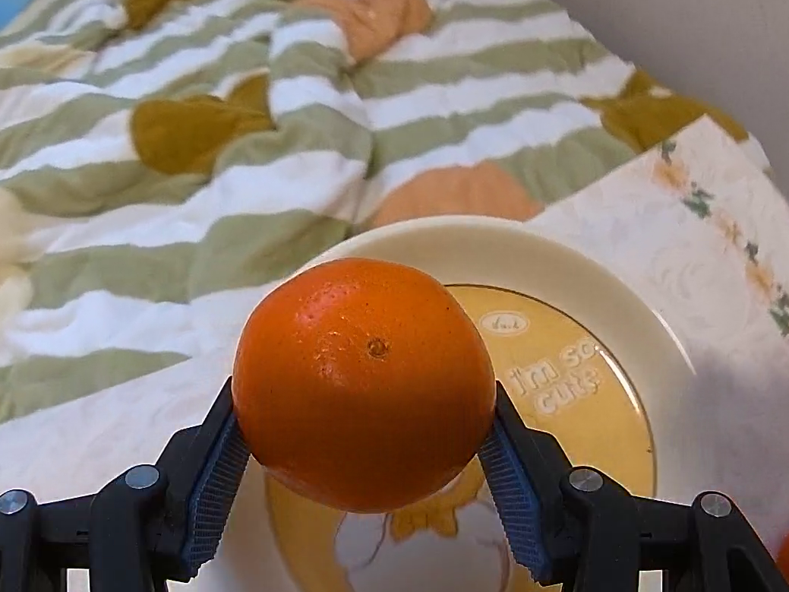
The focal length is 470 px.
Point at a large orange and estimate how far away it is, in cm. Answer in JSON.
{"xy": [362, 371], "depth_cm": 8.0}
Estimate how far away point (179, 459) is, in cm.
8.1
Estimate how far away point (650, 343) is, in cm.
17.7
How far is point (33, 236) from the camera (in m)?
0.430
